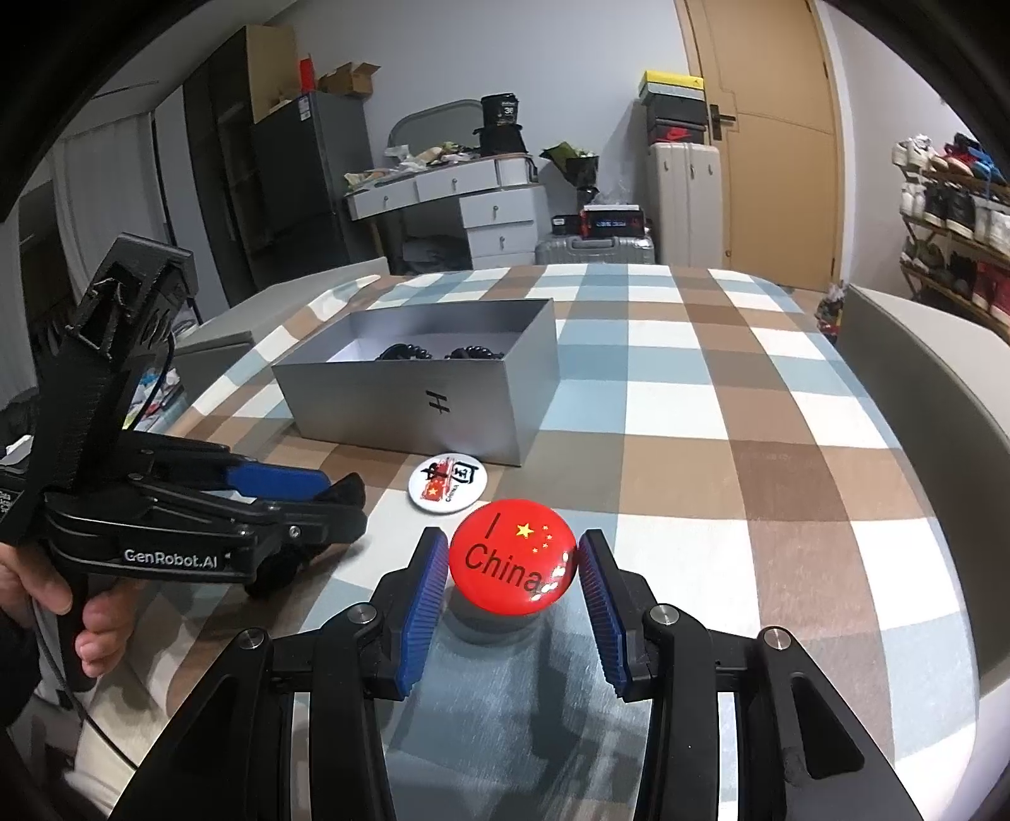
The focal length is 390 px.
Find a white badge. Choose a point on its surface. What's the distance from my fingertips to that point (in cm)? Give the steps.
Where the fingertips would meet: at (518, 545), depth ≈ 12.9 cm
White badge: at (447, 483), depth ≈ 20.1 cm
Ahead = object depth - fingertip depth = 20.1 - 12.9 = 7.2 cm
Right of the fingertips ≈ -3.7 cm
Down from the fingertips ≈ -1.3 cm
Total distance = √(ahead² + right² + down²) = √(7.2² + (-3.7)² + (-1.3)²) = 8.2 cm
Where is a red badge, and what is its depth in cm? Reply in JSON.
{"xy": [513, 548], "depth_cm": 12.2}
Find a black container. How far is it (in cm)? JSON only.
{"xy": [499, 107], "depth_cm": 124.4}
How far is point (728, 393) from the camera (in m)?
0.24
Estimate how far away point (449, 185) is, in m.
1.48
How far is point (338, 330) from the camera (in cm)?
29.3
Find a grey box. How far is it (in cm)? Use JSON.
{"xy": [485, 408], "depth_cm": 19.6}
